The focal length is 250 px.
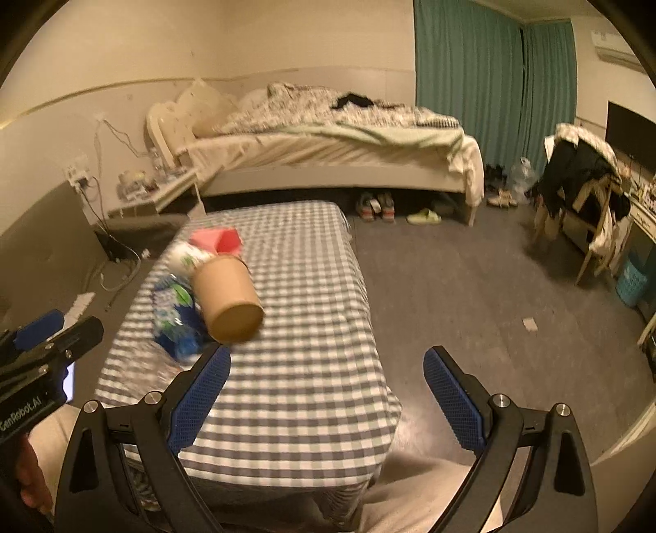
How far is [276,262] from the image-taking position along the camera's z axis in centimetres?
43.4

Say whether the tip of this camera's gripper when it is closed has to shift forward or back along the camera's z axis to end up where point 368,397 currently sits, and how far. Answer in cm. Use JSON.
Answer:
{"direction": "forward", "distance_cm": 11.6}

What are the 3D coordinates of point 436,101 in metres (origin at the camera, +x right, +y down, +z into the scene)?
(1.255, -2.011, 2.226)

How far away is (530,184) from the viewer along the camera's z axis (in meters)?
1.763

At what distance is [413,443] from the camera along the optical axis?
1.950 ft

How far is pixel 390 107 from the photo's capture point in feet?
5.575

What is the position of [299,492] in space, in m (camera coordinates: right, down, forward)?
(-0.028, 0.211, 0.177)

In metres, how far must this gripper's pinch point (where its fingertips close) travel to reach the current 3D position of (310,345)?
0.182

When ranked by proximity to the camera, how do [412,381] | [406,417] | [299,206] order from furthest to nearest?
[412,381]
[406,417]
[299,206]

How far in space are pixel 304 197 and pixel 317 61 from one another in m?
1.763

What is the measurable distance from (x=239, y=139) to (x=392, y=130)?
90.9cm

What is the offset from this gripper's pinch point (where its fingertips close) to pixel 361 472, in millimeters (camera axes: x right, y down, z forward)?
(30, 148, 53)

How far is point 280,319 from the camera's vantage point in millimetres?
337

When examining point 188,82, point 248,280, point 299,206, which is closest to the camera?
point 248,280

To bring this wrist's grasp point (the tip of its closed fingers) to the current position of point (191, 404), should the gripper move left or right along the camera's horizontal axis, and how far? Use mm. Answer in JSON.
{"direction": "left", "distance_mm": 48}

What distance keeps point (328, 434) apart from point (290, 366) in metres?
0.093

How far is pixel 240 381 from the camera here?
0.862 feet

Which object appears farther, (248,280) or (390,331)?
(390,331)

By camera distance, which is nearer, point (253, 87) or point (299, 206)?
point (299, 206)

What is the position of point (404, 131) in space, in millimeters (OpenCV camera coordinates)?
(432, -816, 1227)

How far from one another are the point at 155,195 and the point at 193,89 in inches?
50.05

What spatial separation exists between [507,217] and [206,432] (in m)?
2.280

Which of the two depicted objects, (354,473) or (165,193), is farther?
(165,193)

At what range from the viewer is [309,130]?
4.221 feet

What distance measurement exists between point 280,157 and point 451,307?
3.983 feet

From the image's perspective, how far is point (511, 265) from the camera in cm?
121.1

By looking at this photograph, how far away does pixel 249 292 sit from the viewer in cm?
29.2
